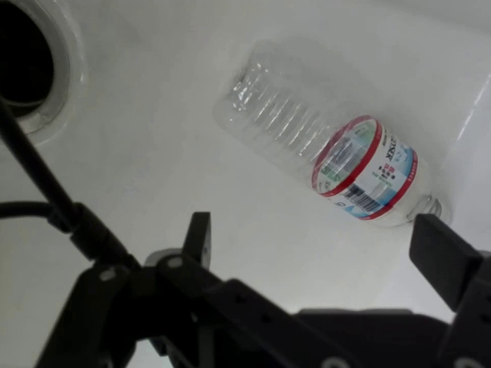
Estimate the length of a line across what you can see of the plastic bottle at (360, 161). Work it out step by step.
Real span ≈ 19.1 cm
Edges: (237, 76), (440, 216)
Apparent span = sqrt((440 - 237)^2 + (216 - 76)^2) = 247 px
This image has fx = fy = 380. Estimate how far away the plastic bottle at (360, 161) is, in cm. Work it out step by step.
Depth = focal length * real span / apparent span = 380 * 19.1 / 247 = 29.4 cm
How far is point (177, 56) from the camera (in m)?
0.27
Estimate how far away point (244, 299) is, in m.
0.09
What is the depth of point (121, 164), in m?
0.30
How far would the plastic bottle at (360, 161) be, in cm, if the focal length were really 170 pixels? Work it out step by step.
Depth = focal length * real span / apparent span = 170 * 19.1 / 247 = 13.1 cm
